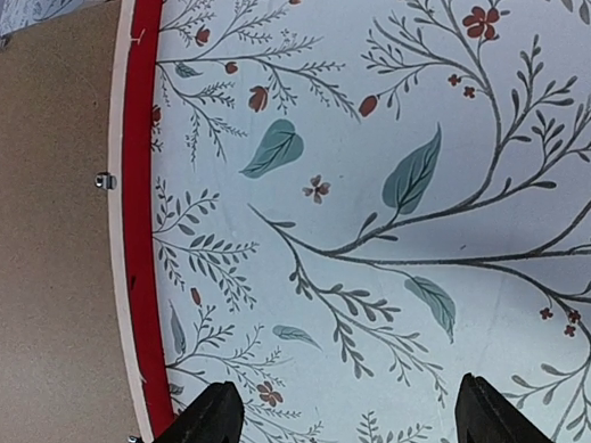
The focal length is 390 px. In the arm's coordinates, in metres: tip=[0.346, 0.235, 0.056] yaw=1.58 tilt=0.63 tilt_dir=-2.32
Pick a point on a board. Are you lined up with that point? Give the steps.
Board: pixel (43, 216)
Going straight down, the gripper lands at: (407, 340)
Gap right in the picture ≈ -0.225 m
Gap up in the picture ≈ 0.046 m
Picture right, in the arm's axes = (cos(yaw), sin(yaw)) = (cos(1.58), sin(1.58)) = (-0.009, 1.000)
Picture up, in the arm's axes = (-sin(yaw), cos(yaw)) = (-1.000, -0.009)
Move = gap right × picture right + gap up × picture up = -0.225 × (-0.009, 1.000) + 0.046 × (-1.000, -0.009) = (-0.044, -0.225) m
Goal = tip + move = (0.346, 0.235) + (-0.044, -0.225) = (0.302, 0.010) m
Length of the move = √((-0.044)² + (-0.225)²) = 0.229 m
Lined up (within 0.02 m)? 0.229 ≥ 0.02, so no
